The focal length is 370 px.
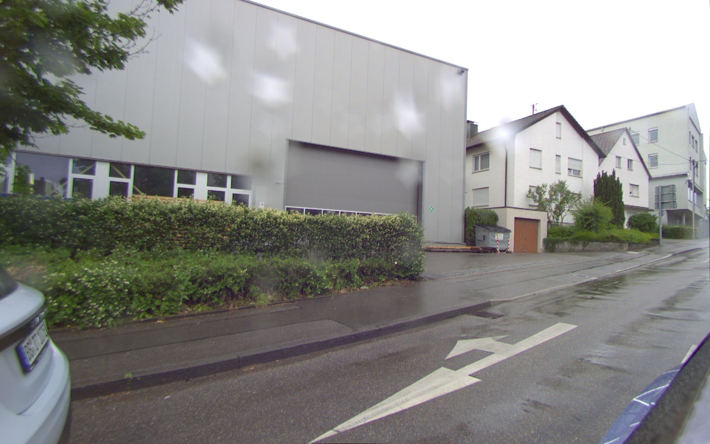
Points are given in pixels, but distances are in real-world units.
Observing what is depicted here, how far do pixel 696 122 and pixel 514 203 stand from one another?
140 feet

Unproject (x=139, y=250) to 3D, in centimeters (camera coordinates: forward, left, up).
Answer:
(679, 391, -59)

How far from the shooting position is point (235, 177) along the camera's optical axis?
16691 millimetres

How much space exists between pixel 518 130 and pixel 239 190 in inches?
803

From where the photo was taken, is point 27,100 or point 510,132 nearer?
point 27,100

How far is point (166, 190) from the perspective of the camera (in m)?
15.5

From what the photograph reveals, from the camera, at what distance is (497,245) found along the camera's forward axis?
21.3m

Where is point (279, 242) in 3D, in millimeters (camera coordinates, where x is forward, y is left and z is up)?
(8021, 1543, -529)

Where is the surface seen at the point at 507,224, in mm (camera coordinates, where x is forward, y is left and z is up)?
(22648, -9684, -395)

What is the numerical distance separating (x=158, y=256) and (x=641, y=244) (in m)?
26.7

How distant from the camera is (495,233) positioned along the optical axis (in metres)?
21.2

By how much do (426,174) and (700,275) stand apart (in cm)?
1243

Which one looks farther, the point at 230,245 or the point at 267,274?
the point at 230,245

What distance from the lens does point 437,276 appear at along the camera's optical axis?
386 inches

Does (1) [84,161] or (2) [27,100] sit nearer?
(2) [27,100]

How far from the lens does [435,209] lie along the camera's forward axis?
69.9ft

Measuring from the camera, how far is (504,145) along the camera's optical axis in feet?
90.9

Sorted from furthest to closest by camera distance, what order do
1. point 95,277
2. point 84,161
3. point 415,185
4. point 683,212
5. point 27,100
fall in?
point 683,212, point 415,185, point 84,161, point 27,100, point 95,277

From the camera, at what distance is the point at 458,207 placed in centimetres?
2203

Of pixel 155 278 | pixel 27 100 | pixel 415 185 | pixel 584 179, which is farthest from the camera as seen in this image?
pixel 584 179

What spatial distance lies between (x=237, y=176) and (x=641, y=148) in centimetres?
5611

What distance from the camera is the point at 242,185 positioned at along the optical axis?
16.8m

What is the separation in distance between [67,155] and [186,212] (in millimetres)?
10536
